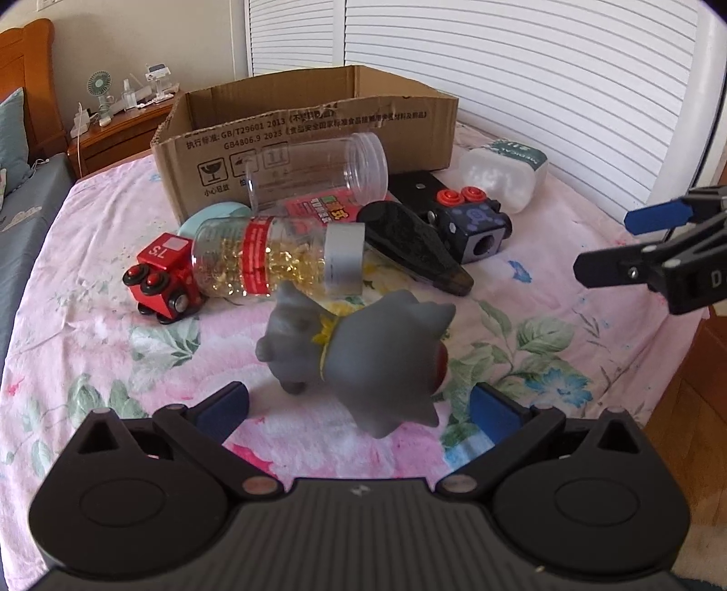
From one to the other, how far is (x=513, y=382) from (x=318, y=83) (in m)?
0.452

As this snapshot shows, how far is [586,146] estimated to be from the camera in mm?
382

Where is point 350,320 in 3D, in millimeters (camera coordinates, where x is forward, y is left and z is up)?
(132, 4, -6)

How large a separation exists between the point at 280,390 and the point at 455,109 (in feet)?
0.865

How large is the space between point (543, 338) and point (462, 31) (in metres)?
0.567

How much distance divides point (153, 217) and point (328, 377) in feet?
0.799

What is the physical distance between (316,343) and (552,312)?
149 millimetres

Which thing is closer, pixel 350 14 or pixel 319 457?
pixel 319 457

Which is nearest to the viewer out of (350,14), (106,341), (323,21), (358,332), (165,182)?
(358,332)

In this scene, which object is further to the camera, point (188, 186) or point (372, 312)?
point (188, 186)

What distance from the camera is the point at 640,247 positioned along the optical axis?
10.9cm

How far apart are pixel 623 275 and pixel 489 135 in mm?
504

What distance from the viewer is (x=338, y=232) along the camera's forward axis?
16.7 cm

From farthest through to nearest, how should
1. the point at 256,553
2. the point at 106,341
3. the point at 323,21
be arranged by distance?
the point at 323,21 > the point at 106,341 > the point at 256,553

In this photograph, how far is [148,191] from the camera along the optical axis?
0.292 meters

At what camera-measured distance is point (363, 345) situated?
12.4 cm

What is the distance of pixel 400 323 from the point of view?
12.8cm

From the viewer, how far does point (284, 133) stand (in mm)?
219

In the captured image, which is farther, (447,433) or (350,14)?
(350,14)

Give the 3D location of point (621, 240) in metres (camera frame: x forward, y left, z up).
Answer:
(0.247, -0.248, 0.061)

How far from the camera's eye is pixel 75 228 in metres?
0.253

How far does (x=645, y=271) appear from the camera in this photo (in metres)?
0.107

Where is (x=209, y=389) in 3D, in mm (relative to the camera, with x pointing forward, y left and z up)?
(151, 74, -41)
